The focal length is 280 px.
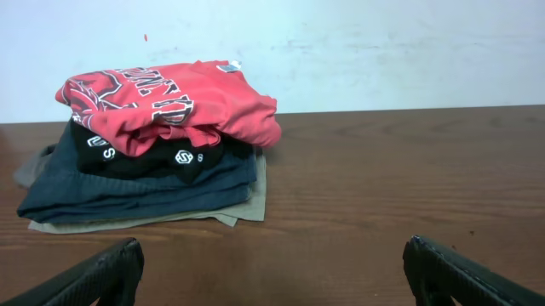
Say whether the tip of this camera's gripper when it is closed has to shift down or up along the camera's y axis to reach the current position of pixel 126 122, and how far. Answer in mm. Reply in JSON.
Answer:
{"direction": "up", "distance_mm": 64}

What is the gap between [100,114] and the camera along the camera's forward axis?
11.11 inches

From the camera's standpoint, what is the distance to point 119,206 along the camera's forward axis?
0.30 m

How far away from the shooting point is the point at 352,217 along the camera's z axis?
341mm

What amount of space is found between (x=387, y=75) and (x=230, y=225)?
1.528 feet

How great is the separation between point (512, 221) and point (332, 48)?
0.41m

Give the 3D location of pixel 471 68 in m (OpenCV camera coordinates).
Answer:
(0.424, -0.184, 0.589)

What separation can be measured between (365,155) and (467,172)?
15.2 centimetres

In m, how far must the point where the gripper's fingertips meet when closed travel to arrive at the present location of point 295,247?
0.22

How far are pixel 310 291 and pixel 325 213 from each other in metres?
0.11

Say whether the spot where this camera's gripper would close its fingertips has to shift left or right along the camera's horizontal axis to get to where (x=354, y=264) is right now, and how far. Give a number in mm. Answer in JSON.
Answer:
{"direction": "right", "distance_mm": 83}

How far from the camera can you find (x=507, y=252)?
0.29 metres

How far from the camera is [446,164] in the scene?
437mm

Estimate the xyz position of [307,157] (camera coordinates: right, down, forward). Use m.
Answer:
(0.055, 0.007, 0.458)

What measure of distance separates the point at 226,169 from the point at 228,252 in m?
0.10

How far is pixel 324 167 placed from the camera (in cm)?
43.6

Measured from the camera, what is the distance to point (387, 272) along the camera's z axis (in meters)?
0.27

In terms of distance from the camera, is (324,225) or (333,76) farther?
(333,76)

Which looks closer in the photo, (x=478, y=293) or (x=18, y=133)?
(x=478, y=293)

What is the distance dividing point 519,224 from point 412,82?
36.3cm

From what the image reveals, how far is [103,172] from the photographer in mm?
294

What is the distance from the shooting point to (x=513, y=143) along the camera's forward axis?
1.620ft

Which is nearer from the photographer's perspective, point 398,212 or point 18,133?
point 398,212

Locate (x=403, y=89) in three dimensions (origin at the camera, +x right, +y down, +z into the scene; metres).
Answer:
(0.283, -0.141, 0.605)

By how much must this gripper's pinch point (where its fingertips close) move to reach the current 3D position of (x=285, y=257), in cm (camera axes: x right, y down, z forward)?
(1.3, 7.6, 19.5)

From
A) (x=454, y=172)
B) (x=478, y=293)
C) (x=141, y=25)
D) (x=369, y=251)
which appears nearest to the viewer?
(x=478, y=293)

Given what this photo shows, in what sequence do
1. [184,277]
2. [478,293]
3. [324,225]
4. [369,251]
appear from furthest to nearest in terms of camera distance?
[324,225] > [369,251] > [184,277] > [478,293]
